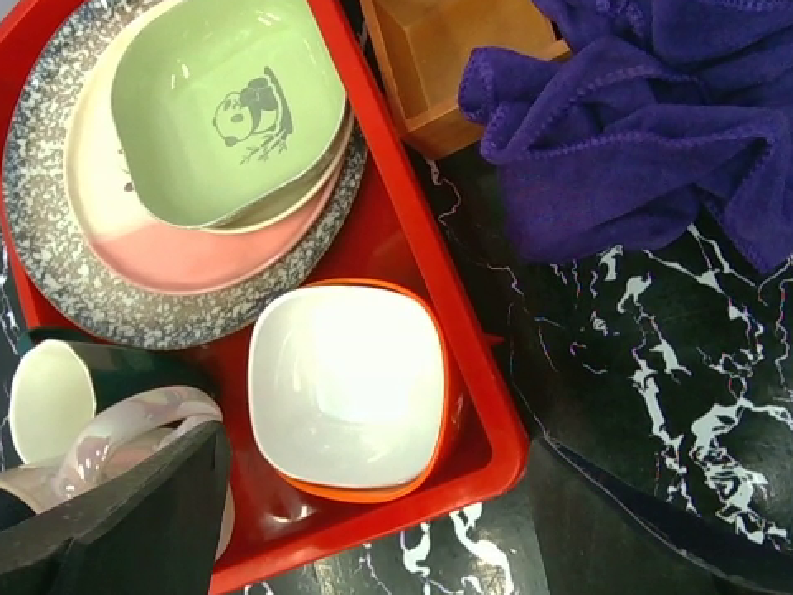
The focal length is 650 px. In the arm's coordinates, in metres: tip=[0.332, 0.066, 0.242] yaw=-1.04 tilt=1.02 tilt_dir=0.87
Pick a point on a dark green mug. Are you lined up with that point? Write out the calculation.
Dark green mug: at (58, 395)
Where the gripper would land if lowered vertically: (581, 423)
Gap right in the image ≈ -0.269 m
Gap up in the image ≈ 0.018 m
Image right, in the arm's axes = (cos(yaw), sin(yaw)) = (cos(-1.04), sin(-1.04)) = (0.506, -0.862)
Image up, in the arm's axes = (-sin(yaw), cos(yaw)) = (0.862, 0.506)
Move = gap right × image right + gap up × image up = -0.269 × (0.506, -0.862) + 0.018 × (0.862, 0.506) = (-0.121, 0.241) m
Target = tip + move = (0.332, 0.066) + (-0.121, 0.241) = (0.211, 0.307) m
Distance to move = √((-0.121)² + 0.241²) = 0.270 m
Lined up (within 0.02 m)? 0.270 ≥ 0.02, so no
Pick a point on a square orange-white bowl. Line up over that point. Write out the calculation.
Square orange-white bowl: at (347, 384)
Where the gripper would land if lowered vertically: (581, 423)
Gap right in the image ≈ -0.098 m
Gap up in the image ≈ 0.021 m
Image right, in the arm's axes = (cos(yaw), sin(yaw)) = (cos(-1.04), sin(-1.04)) = (0.506, -0.862)
Image up, in the arm's axes = (-sin(yaw), cos(yaw)) = (0.862, 0.506)
Move = gap right × image right + gap up × image up = -0.098 × (0.506, -0.862) + 0.021 × (0.862, 0.506) = (-0.031, 0.095) m
Target = tip + move = (0.332, 0.066) + (-0.031, 0.095) = (0.301, 0.161) m
Distance to move = √((-0.031)² + 0.095²) = 0.100 m
Lined up to begin with (within 0.02 m)? 0.100 ≥ 0.02, so no
